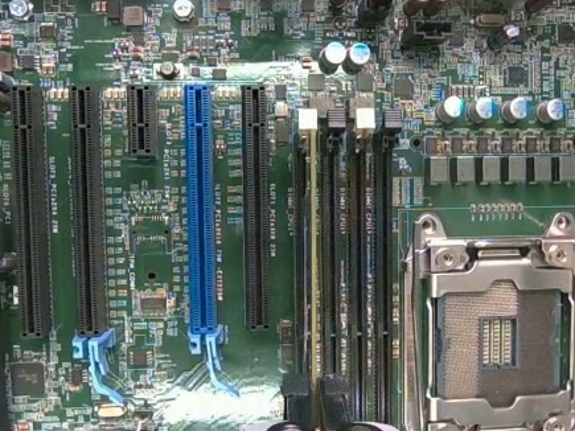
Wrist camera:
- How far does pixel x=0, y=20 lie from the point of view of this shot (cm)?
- About 18.8cm
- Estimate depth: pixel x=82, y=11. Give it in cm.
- About 19.1cm
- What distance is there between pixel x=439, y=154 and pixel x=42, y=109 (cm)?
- About 15.0cm
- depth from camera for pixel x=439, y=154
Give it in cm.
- About 20.3cm
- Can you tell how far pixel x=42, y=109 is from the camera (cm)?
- About 18.9cm
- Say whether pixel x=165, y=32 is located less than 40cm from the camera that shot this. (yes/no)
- Yes
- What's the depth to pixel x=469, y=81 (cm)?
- About 20.4cm
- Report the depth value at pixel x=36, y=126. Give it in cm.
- About 18.7cm
